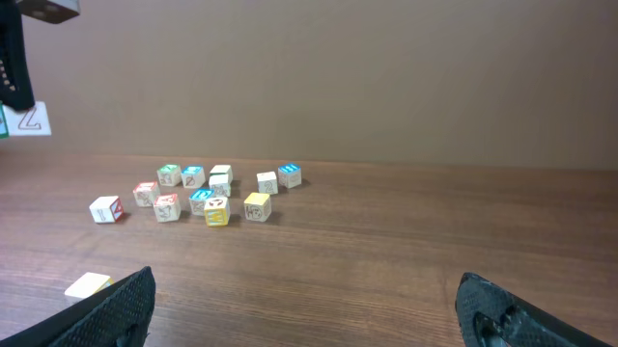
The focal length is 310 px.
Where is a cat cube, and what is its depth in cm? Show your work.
Pixel: (106, 208)
Edge pixels: (105, 197), (107, 222)
Span in the image = sqrt((107 - 105)^2 + (222 - 197)^2) = 25 px
Actual span ≈ 3.8 cm
Distance = focal length * actual span / span in the image = 310 * 3.8 / 25 = 47.1 cm
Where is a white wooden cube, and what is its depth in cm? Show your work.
Pixel: (166, 202)
Edge pixels: (164, 195), (170, 221)
Span in the image = sqrt((170 - 164)^2 + (221 - 195)^2) = 27 px
Actual span ≈ 4.0 cm
Distance = focal length * actual span / span in the image = 310 * 4.0 / 27 = 45.9 cm
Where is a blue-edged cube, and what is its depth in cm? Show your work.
Pixel: (291, 178)
Edge pixels: (289, 164), (291, 187)
Span in the image = sqrt((291 - 289)^2 + (187 - 164)^2) = 23 px
Actual span ≈ 4.0 cm
Distance = focal length * actual span / span in the image = 310 * 4.0 / 23 = 53.9 cm
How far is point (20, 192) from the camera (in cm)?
58.6
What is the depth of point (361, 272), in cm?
35.2
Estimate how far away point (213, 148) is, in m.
0.688
